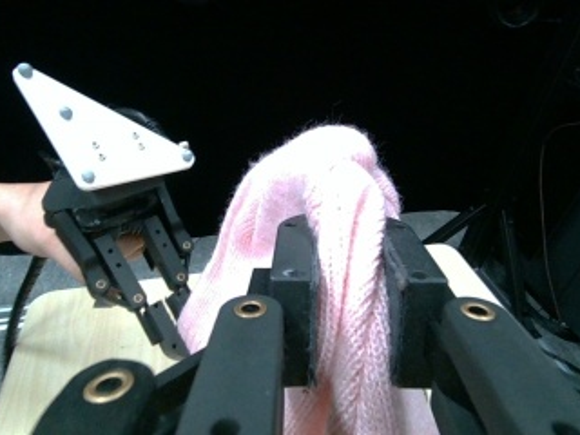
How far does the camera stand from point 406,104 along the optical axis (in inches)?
45.56

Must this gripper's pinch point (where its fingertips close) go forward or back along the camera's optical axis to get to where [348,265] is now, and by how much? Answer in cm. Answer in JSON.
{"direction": "back", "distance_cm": 2.2}

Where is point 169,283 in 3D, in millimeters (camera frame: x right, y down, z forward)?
(-78, 43, 259)

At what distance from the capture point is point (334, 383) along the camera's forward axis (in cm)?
8.6

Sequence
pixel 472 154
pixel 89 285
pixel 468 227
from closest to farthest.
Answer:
pixel 89 285, pixel 472 154, pixel 468 227

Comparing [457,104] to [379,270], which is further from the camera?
[457,104]

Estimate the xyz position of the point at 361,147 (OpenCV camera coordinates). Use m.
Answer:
(0.021, -0.021, 0.117)

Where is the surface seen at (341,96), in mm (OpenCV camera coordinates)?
(144, -335, 1091)

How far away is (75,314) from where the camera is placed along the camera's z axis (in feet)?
1.564

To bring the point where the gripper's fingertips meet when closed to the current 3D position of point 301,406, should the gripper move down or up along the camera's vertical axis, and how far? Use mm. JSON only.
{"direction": "down", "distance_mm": 35}

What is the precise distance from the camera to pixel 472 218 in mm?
1483

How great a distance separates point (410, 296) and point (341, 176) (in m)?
0.038

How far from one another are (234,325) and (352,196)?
0.148ft

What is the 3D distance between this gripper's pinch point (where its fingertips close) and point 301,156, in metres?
0.027

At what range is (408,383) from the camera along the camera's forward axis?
0.270ft

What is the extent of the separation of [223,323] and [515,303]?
1647 millimetres

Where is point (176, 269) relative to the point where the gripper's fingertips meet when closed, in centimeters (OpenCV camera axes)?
(-8.7, 2.8, 15.0)

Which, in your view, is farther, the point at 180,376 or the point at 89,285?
the point at 89,285

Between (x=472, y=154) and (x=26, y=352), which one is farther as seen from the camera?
(x=472, y=154)

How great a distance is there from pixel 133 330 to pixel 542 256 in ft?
4.679

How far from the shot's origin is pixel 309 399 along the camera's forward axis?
0.283 ft

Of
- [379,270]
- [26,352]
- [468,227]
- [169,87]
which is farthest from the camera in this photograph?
[468,227]

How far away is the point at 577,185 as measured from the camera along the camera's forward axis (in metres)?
1.227

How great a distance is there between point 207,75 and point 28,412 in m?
0.797

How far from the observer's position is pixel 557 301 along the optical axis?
4.453ft

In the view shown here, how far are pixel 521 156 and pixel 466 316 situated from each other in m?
1.450

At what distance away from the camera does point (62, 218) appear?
0.775 feet
